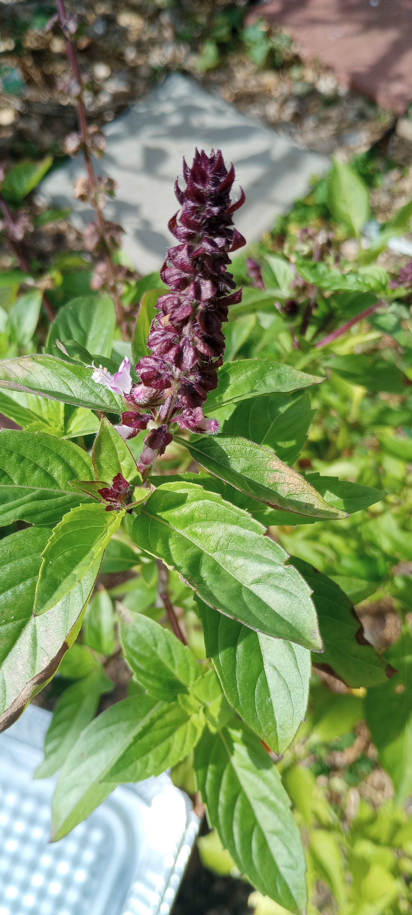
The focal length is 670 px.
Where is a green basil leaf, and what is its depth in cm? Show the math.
Location: (226, 560)
Edge pixels: (149, 498), (320, 641)
Span in the image = √((320 − 149)² + (641 − 498)²) = 223 px
Actual span ≈ 4.4 cm
Depth = focal length × actual span ÷ span in the image = 670 × 4.4 ÷ 223 = 13.2 cm
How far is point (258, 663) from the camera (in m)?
0.148
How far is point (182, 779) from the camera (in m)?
0.247
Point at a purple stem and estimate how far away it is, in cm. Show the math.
Location: (347, 326)
Edge pixels: (315, 348), (383, 302)
Span in the image = √((383 − 315)² + (348 − 302)²) = 82 px
Actual span ≈ 2.8 cm
Depth = focal length × actual span ÷ span in the image = 670 × 2.8 ÷ 82 = 22.9 cm
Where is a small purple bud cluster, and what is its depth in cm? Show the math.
Location: (187, 315)
Edge pixels: (146, 468), (220, 153)
Span in the image = √((220 − 146)² + (468 − 153)²) = 324 px
Actual span ≈ 6.4 cm
Depth = focal length × actual span ÷ span in the image = 670 × 6.4 ÷ 324 = 13.2 cm
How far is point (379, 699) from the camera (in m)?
0.230
